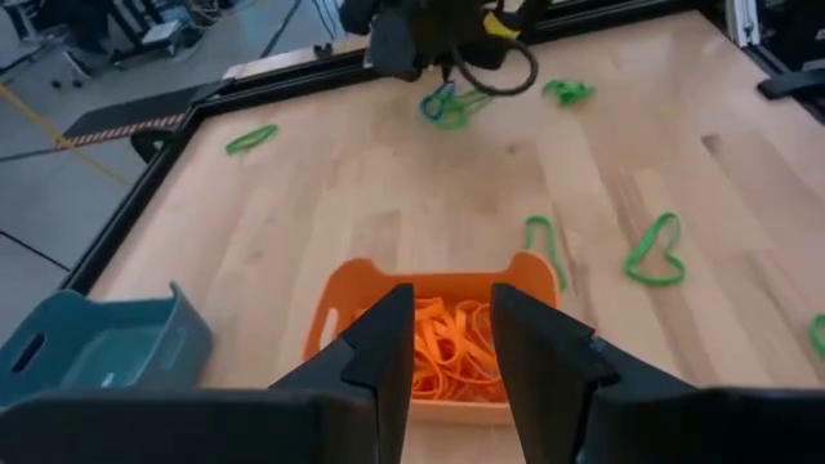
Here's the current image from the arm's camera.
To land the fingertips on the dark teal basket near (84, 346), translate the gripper 31.5cm to the left, 16.9cm down and 22.4cm forward.
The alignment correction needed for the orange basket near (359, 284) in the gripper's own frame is 5.3cm to the left and 8.4cm down.
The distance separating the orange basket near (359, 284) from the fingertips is 20.7cm.
